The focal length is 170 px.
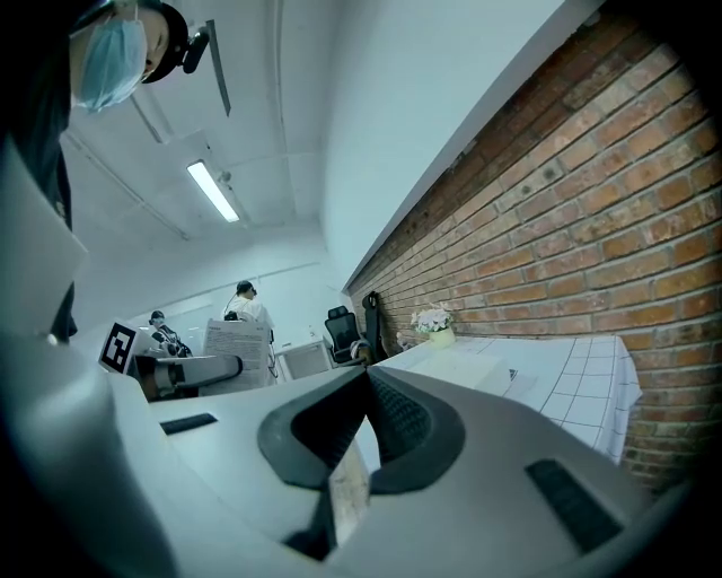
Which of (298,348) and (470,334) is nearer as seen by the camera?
(470,334)

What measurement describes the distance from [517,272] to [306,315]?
314.0cm

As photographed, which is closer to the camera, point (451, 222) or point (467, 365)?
point (467, 365)

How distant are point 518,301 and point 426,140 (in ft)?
2.097

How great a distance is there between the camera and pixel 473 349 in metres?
0.570

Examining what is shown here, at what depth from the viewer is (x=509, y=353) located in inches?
16.84

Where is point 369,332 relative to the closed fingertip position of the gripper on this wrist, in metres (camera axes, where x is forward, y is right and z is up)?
(1.640, 0.068, -0.437)

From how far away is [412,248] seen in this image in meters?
0.989

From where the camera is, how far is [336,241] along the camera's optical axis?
227.7 cm

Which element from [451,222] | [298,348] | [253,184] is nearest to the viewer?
[451,222]

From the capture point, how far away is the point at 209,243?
2.887m

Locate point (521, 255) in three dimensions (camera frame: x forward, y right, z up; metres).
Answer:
(0.420, 0.498, 0.094)

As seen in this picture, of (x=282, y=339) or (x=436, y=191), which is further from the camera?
(x=282, y=339)

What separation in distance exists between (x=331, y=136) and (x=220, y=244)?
10.447ft

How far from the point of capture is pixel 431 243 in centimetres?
82.2

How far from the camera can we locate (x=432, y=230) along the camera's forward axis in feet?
2.583

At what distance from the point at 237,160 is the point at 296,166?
0.804 m

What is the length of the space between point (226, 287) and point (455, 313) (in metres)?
3.727

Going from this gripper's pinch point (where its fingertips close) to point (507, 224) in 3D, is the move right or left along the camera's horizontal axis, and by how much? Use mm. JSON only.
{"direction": "right", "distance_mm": 471}

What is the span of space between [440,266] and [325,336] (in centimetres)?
271.9

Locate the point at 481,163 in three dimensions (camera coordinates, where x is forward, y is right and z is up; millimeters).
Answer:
(442, 403, 421)

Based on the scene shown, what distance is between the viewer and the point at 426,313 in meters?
0.748

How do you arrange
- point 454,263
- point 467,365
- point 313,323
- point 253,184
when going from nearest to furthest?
point 467,365 → point 454,263 → point 253,184 → point 313,323

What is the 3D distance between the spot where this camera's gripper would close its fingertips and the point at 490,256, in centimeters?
65.2

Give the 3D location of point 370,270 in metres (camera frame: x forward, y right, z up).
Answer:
(1.778, 0.073, 0.160)

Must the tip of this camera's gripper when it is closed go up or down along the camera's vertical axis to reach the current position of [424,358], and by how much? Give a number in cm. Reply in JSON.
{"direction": "down", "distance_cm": 25.7}

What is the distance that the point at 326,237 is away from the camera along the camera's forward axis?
306.6 cm
